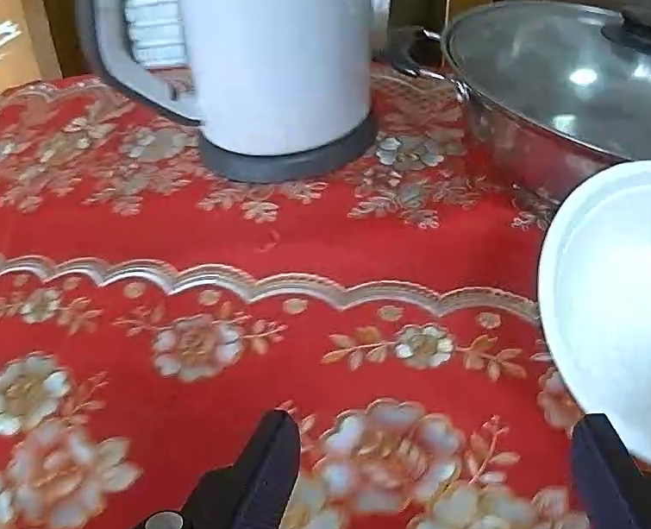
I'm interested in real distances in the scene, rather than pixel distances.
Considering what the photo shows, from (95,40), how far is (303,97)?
141 millimetres

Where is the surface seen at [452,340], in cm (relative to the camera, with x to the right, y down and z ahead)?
(6.3, 3.8, 26.1)

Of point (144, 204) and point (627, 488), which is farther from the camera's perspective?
point (144, 204)

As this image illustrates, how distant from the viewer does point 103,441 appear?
235 millimetres

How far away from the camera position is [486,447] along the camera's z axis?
0.217 meters

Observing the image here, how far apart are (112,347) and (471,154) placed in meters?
0.276

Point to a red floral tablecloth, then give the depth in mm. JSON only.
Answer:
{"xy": [113, 284], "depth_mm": 309}

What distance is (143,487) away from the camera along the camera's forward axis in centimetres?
21.8

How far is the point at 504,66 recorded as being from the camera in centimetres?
35.6

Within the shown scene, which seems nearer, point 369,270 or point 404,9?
point 369,270

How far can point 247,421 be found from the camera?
239mm

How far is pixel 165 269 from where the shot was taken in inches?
12.35

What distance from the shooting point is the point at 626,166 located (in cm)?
22.0

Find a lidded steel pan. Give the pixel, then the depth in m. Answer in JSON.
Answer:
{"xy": [622, 94], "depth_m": 0.365}

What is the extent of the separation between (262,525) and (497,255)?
245 mm

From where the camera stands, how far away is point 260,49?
31.0 centimetres

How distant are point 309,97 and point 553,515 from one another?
0.921 feet

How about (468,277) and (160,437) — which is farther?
(468,277)

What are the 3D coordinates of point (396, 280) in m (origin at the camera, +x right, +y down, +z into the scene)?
(0.039, 0.009, 0.292)
